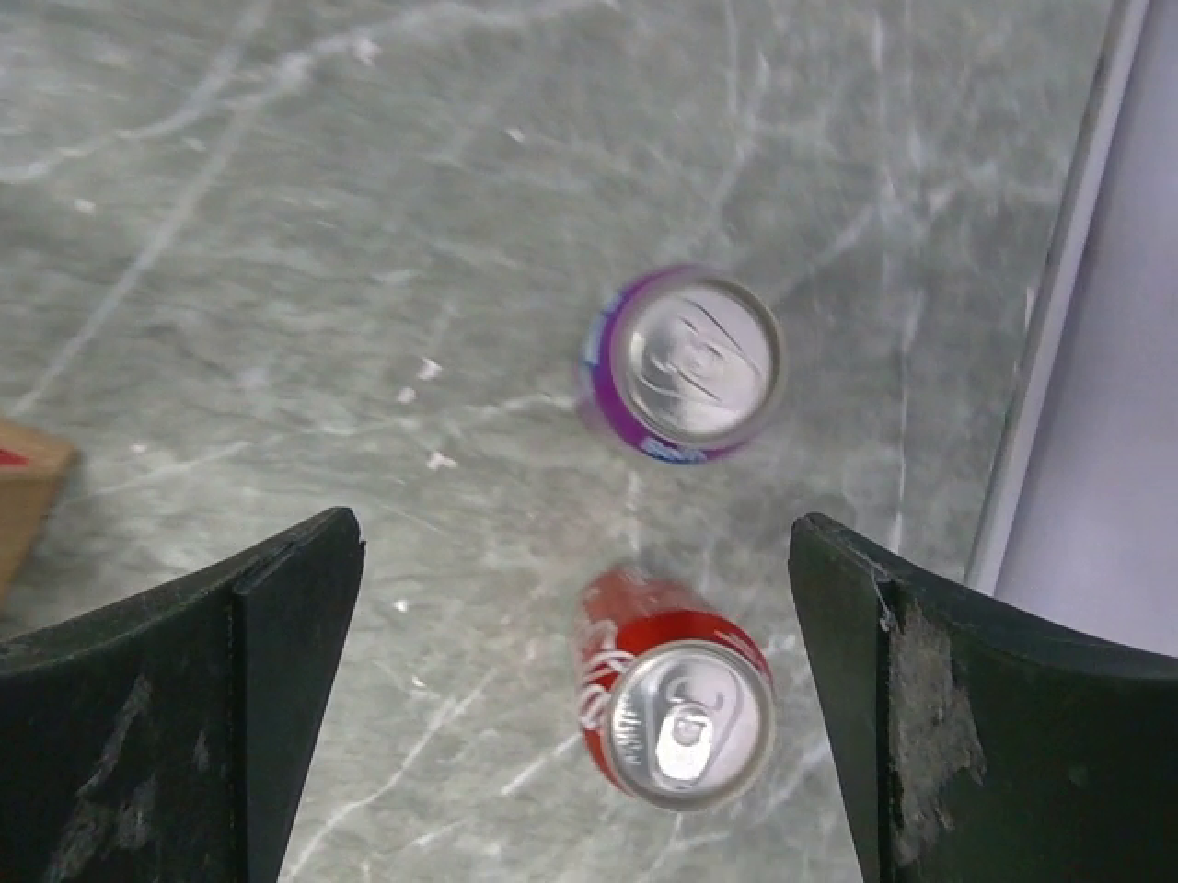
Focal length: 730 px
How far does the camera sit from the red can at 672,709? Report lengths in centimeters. 22.1 centimeters
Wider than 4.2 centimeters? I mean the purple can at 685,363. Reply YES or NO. YES
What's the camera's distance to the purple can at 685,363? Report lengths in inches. 8.8 inches
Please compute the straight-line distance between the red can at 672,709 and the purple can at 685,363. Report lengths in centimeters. 10.6 centimeters
